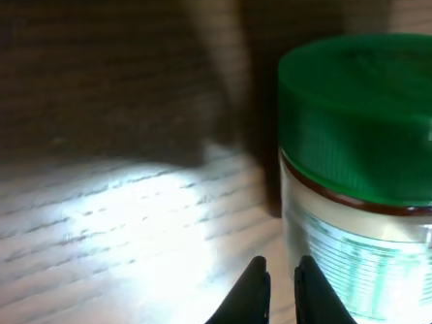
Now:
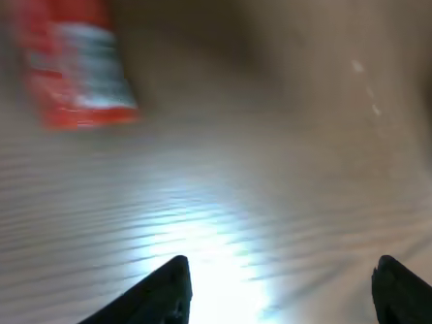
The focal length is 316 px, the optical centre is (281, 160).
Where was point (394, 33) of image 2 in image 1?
out of view
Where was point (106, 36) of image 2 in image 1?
out of view
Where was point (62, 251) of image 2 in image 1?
out of view
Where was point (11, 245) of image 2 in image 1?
out of view
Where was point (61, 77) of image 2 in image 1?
out of view
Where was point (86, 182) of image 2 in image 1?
out of view
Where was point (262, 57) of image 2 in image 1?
out of view
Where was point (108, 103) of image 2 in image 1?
out of view
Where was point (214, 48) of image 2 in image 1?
out of view
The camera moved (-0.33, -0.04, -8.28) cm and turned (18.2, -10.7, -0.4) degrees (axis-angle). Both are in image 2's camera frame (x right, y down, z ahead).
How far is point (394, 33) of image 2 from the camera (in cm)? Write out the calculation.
In image 1: out of view, so can't triangulate
Estimated depth ~ 19.1 cm
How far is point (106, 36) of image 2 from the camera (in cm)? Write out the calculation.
In image 1: out of view, so can't triangulate
Estimated depth ~ 13.5 cm
